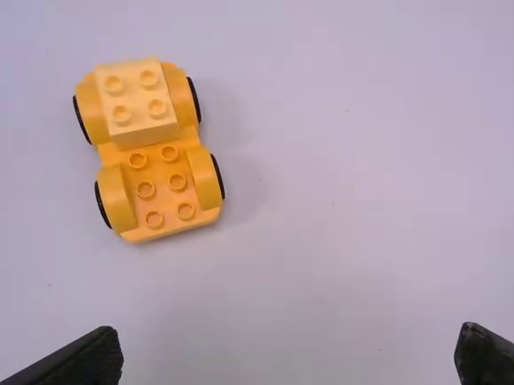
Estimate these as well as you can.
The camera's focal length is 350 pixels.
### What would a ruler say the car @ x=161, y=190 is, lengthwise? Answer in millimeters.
Roughly 87 millimeters.

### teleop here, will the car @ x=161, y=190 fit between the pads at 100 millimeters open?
Yes.

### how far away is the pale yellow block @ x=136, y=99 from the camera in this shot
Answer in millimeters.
Roughly 165 millimeters.

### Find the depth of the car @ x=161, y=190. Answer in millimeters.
Roughly 177 millimeters.

